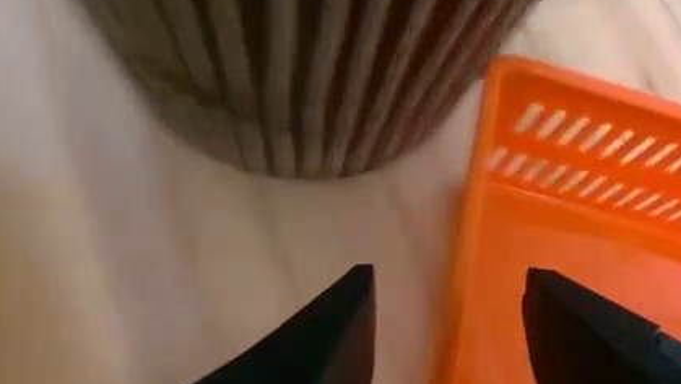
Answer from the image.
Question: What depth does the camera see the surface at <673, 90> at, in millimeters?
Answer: roughly 209 millimeters

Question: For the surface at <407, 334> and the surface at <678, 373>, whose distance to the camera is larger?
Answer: the surface at <407, 334>

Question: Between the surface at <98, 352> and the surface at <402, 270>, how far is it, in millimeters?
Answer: roughly 91 millimeters

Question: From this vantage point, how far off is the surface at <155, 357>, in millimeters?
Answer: roughly 157 millimeters

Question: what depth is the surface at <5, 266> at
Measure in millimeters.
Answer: roughly 161 millimeters

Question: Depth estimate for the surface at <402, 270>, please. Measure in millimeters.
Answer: roughly 173 millimeters

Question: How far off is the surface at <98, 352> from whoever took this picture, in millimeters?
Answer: roughly 156 millimeters

